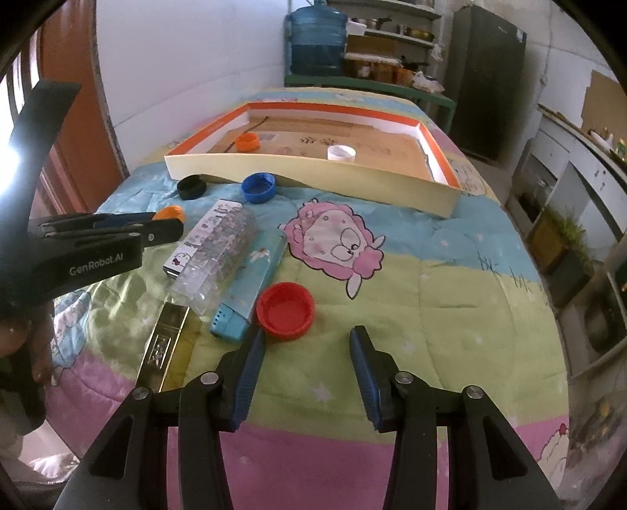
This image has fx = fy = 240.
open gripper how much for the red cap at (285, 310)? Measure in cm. 3.1 centimeters
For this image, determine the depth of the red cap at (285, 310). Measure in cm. 13.1 centimeters
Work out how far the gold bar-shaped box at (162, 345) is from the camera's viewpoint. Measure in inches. 4.1 inches
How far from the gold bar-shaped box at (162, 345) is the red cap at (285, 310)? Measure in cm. 7.0 centimeters
